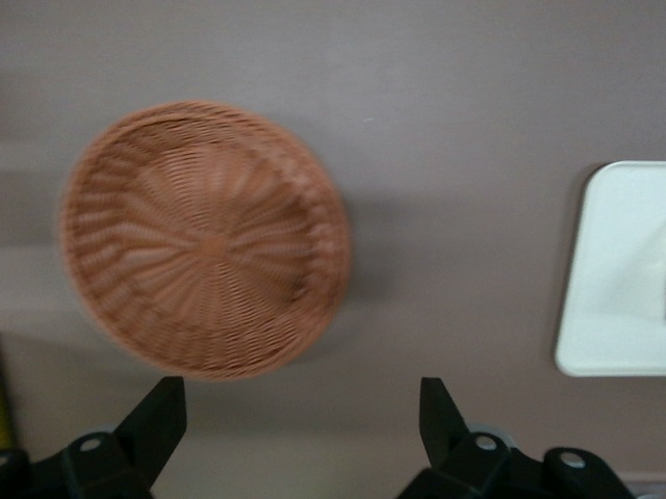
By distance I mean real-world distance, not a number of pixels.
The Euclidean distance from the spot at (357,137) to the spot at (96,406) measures 47.5 cm.
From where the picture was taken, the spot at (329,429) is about 53.7 cm away.
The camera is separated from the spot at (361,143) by 43.3 cm.
